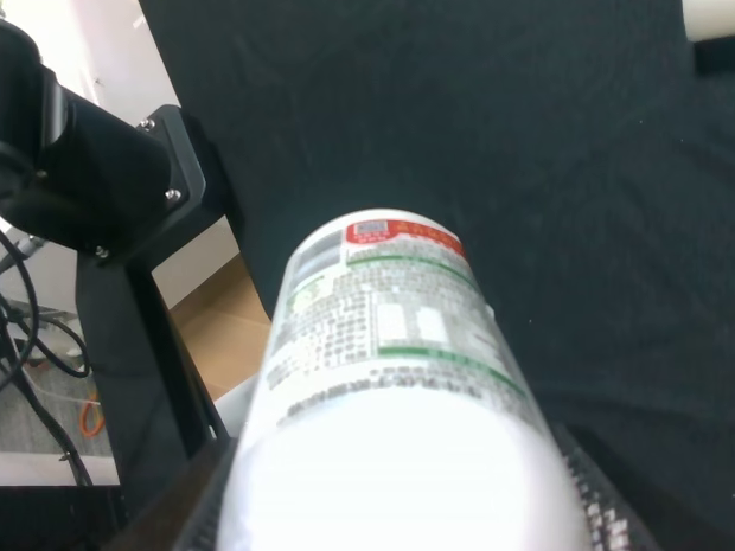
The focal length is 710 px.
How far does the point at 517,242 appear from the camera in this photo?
1.355 ft

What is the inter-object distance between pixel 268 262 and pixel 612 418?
244 mm

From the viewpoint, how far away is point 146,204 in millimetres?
506

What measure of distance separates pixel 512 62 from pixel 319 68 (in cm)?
13.9

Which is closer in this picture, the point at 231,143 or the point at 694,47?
the point at 694,47

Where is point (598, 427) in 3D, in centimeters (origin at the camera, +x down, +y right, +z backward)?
(7.9, 12.0, -37.4)

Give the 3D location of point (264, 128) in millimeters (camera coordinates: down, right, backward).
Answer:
(-106, -74, -516)

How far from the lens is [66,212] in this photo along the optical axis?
0.49 m

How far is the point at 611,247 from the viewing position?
0.39 meters

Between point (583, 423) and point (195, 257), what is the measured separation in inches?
47.02

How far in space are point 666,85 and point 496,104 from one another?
9.4 centimetres

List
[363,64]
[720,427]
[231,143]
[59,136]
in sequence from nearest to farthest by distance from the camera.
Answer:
[720,427]
[59,136]
[363,64]
[231,143]

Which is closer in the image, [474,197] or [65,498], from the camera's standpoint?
[474,197]

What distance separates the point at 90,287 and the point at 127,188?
4.28 inches

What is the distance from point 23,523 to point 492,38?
0.45 m

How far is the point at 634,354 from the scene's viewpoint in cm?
37.5

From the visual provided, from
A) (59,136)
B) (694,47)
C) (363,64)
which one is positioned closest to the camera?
(694,47)

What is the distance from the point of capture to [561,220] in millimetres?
404

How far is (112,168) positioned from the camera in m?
0.48

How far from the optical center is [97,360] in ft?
1.77

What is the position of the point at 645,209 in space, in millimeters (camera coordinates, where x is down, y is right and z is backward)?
(-36, 149, -387)

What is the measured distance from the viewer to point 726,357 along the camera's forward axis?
358mm

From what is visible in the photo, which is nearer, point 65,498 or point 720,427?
point 720,427
